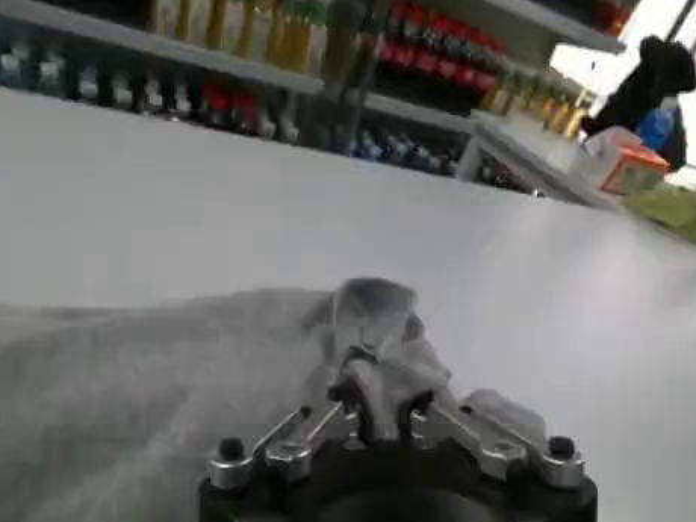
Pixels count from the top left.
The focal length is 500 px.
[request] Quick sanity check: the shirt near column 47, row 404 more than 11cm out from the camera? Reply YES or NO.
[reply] YES
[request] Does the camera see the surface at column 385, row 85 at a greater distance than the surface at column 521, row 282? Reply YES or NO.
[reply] YES
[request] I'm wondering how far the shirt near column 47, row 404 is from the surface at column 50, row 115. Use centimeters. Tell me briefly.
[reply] Roughly 35.1cm in a straight line.
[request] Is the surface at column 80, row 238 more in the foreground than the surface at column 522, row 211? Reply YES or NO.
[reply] YES
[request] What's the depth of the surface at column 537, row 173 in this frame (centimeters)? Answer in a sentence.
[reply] I'd estimate 117.5cm.
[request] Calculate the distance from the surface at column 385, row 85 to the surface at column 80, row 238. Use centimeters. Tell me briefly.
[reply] Around 124.5cm, point to point.
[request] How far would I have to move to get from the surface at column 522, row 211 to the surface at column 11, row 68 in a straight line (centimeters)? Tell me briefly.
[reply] Somewhere around 108.8cm.
